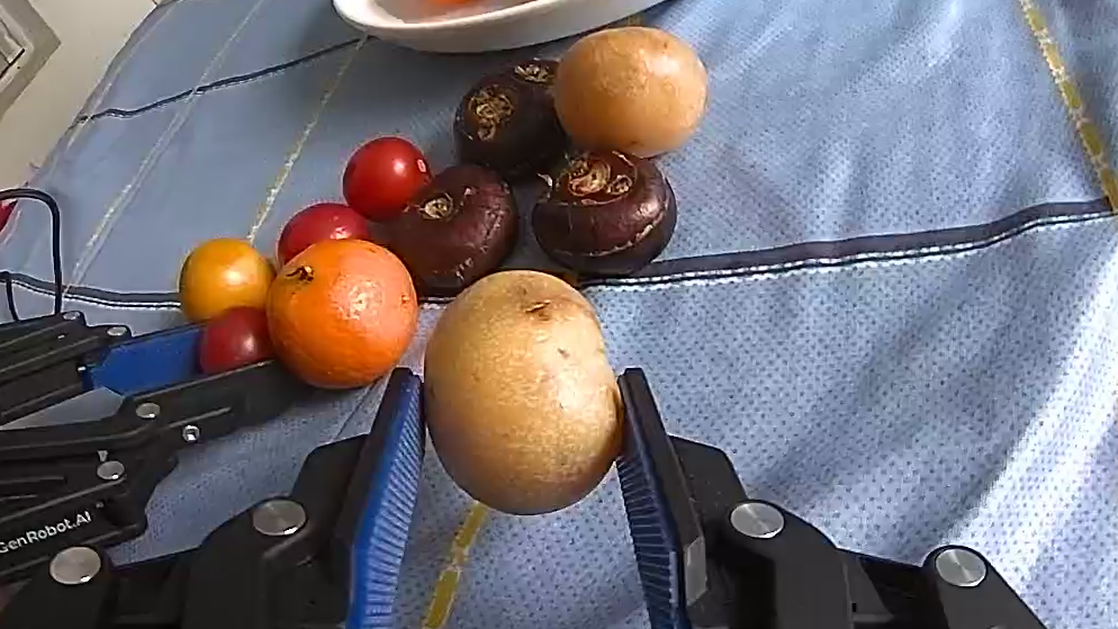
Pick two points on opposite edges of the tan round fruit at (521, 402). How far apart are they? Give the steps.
Real size ≈ 4.2 cm
Endpoints: (483, 279), (554, 510)
Size in the image = sqrt((554 - 483)^2 + (510 - 279)^2) = 242 px
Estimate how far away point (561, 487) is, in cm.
10.8
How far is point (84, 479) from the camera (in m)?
0.13
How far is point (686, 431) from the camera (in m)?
0.15
